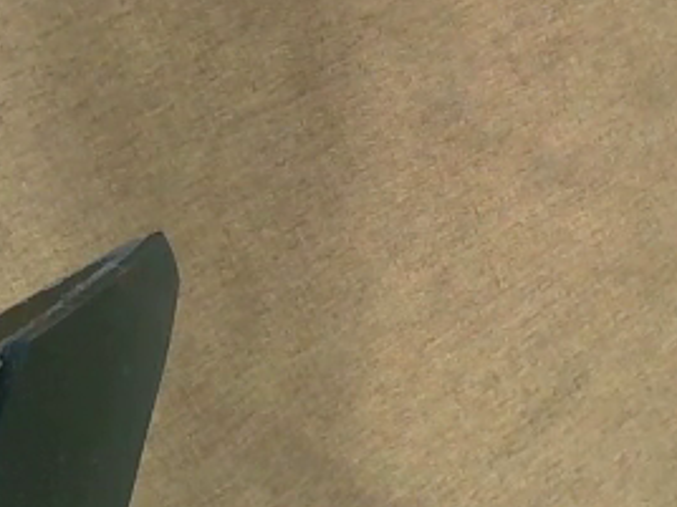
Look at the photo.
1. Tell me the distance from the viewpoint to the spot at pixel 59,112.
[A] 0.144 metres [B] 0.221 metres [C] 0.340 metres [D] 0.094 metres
C
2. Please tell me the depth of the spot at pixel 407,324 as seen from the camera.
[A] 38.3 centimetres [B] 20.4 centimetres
A
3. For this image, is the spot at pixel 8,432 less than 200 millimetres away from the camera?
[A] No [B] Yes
B
